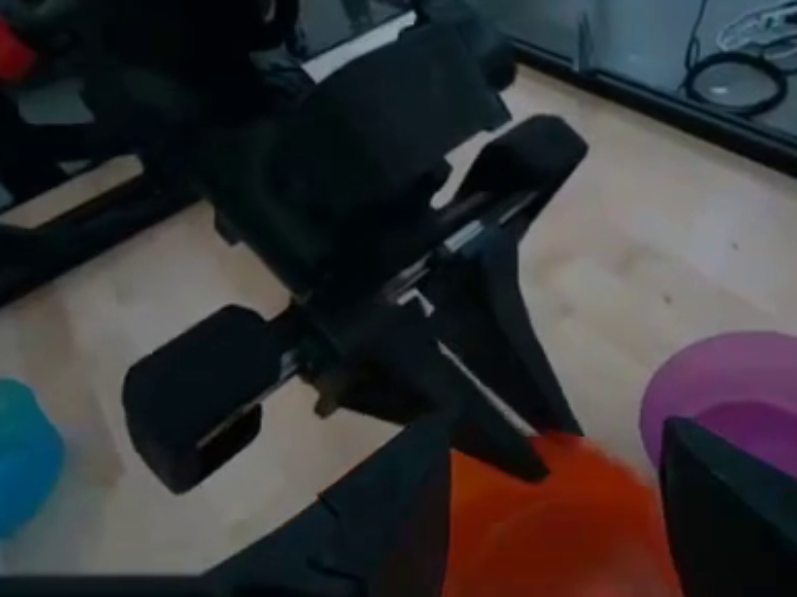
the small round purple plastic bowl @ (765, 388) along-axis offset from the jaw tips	250 millimetres.
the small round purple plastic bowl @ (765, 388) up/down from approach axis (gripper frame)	Down: 108 millimetres.
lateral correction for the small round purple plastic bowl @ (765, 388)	Right.
